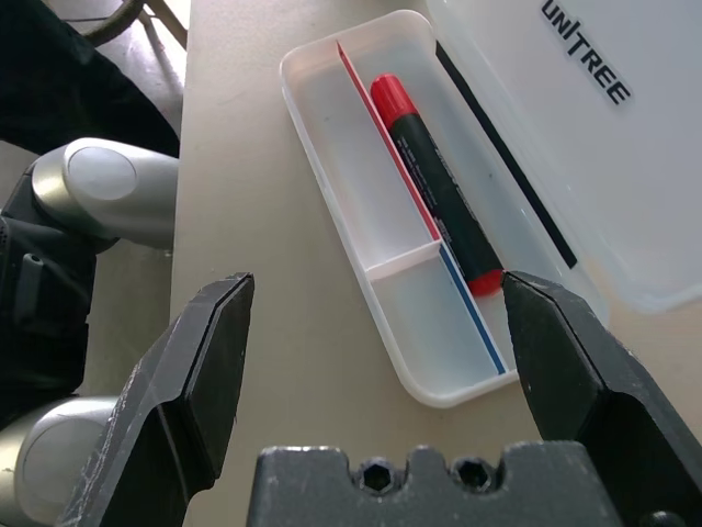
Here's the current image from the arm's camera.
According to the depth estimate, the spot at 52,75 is 736 mm from the camera.
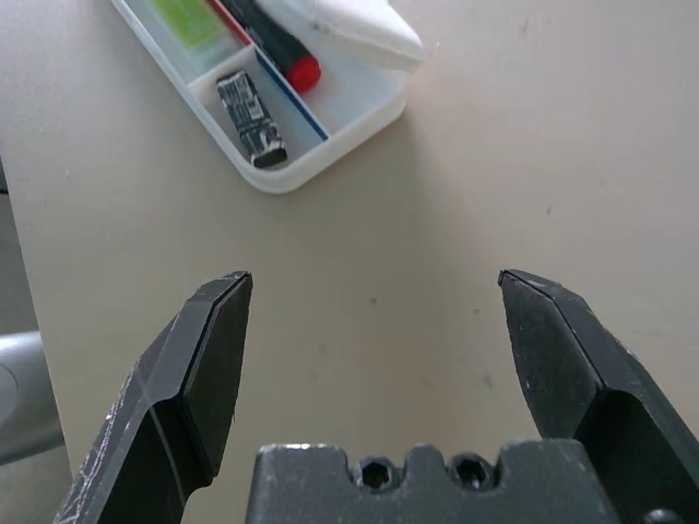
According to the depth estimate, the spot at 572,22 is 212 mm from the camera.
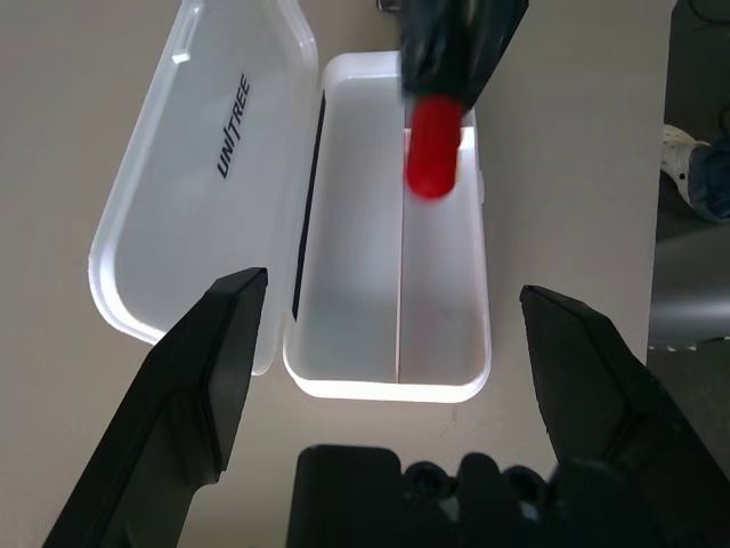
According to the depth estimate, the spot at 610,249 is 204 mm from the camera.
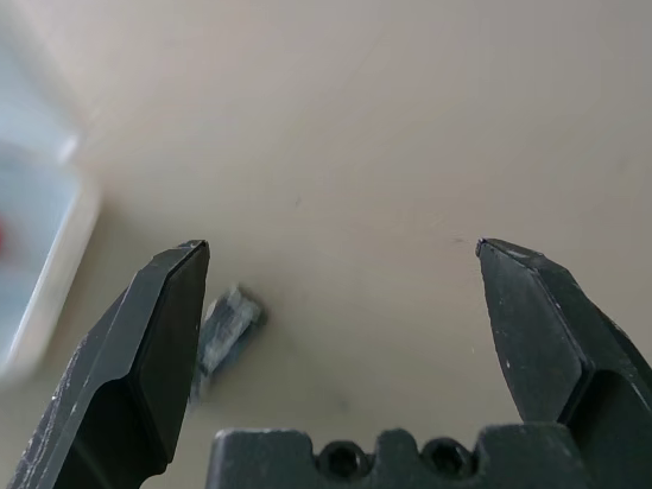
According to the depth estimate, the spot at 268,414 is 168 mm from the camera.
